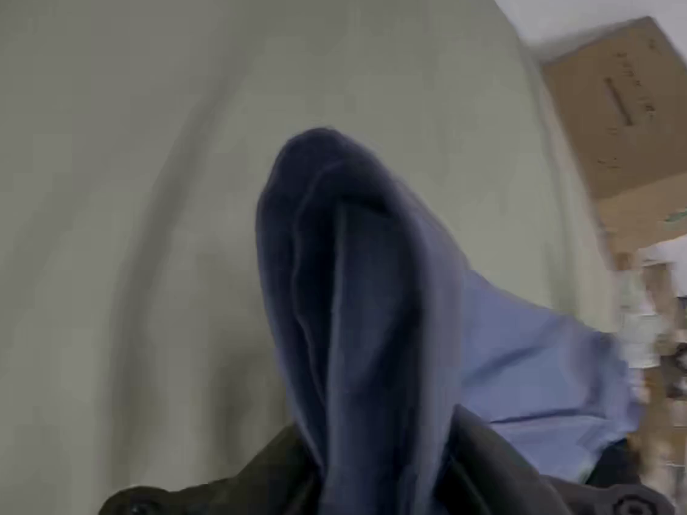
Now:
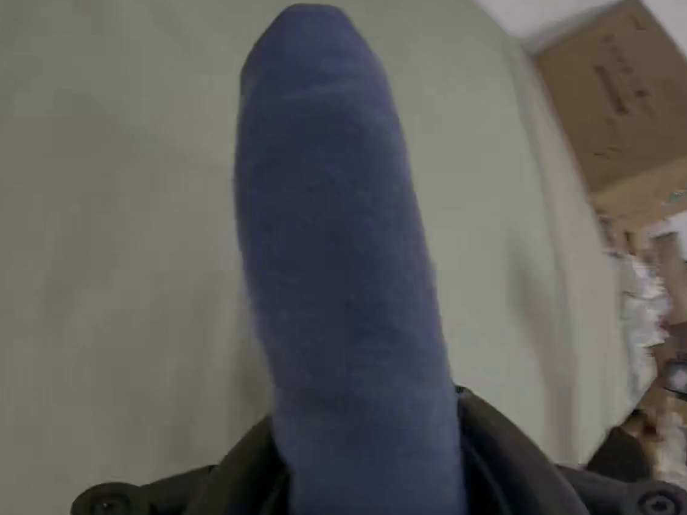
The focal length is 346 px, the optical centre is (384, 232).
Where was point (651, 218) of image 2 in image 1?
[650, 239]
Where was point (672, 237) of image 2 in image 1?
[667, 268]
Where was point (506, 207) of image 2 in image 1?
[509, 167]
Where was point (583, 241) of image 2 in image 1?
[584, 240]
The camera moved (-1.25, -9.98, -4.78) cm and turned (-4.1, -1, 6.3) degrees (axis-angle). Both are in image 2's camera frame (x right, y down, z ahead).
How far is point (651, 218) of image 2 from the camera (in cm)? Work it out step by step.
Match in image 1: (650, 239)
Lens distortion: too large to triangulate
Depth ≈ 105.9 cm
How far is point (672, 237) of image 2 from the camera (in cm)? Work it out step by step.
Match in image 1: (667, 268)
Lens distortion: too large to triangulate
Depth ≈ 151.8 cm
